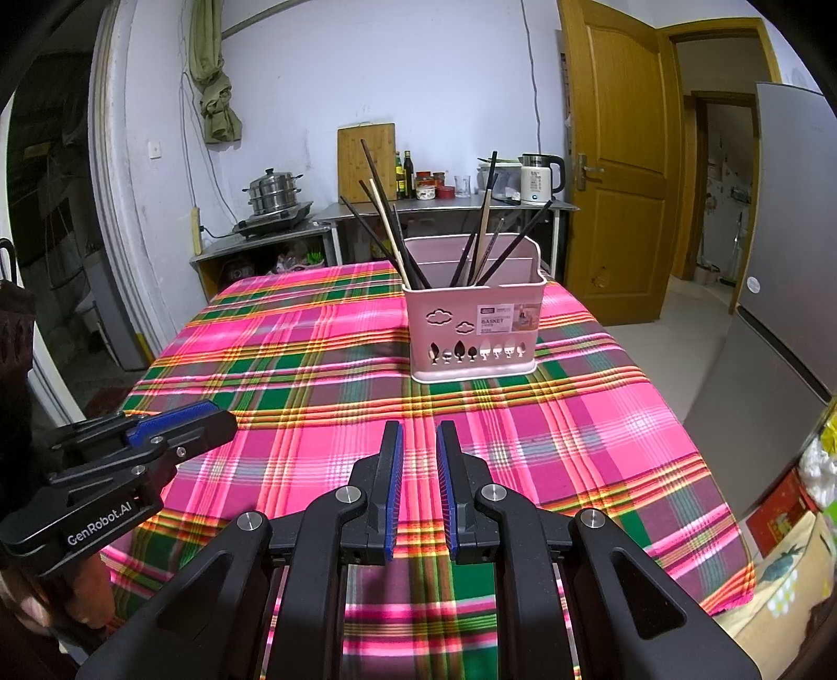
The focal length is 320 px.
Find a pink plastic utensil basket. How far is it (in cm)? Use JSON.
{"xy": [466, 333], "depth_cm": 33.1}
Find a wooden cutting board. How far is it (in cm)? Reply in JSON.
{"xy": [353, 166], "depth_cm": 149.1}
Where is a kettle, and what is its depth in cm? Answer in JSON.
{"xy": [536, 173], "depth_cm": 117.2}
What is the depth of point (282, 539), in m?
0.065
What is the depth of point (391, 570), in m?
0.189
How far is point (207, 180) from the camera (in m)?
1.264
